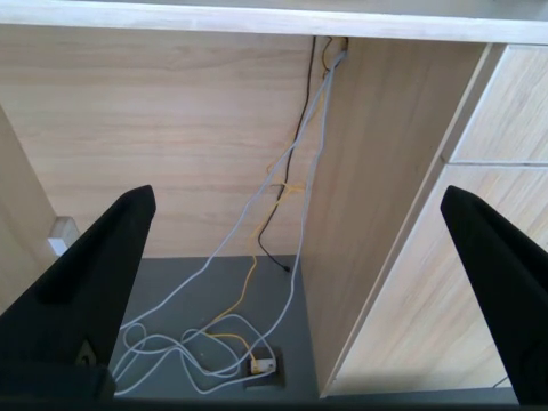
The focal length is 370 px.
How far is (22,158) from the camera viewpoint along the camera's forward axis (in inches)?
37.61

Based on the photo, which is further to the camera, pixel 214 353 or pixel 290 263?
pixel 290 263

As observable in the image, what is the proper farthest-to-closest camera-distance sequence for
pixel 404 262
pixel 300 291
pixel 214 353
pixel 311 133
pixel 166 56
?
pixel 300 291 > pixel 214 353 > pixel 311 133 > pixel 166 56 > pixel 404 262

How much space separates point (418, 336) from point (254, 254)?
687 millimetres

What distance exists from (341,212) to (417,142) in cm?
33.5

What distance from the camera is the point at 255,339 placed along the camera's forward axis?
1125mm

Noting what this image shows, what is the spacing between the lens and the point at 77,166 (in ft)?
3.320

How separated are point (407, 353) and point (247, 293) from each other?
570 millimetres

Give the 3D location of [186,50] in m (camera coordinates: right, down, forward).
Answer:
(-0.184, -0.327, 0.821)

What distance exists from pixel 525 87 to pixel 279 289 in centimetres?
98.2

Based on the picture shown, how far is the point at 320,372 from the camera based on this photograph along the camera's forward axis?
101.3 cm

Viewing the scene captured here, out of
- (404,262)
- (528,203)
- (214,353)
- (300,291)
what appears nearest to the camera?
(528,203)

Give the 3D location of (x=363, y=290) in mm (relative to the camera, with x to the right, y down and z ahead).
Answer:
(157, 150, 666)

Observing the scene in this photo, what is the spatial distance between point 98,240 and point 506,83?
0.370m

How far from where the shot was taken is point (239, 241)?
1.256m

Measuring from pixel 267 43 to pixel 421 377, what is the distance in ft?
2.654

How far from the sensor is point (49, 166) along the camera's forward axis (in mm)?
1007

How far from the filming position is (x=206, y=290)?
1221 millimetres

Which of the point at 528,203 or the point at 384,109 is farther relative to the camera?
the point at 384,109

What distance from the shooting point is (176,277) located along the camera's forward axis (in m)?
1.247

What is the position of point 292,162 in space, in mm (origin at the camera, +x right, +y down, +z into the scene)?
(52, -112, 1030)

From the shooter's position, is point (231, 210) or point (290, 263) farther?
point (290, 263)

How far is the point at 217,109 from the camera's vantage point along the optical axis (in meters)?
0.919
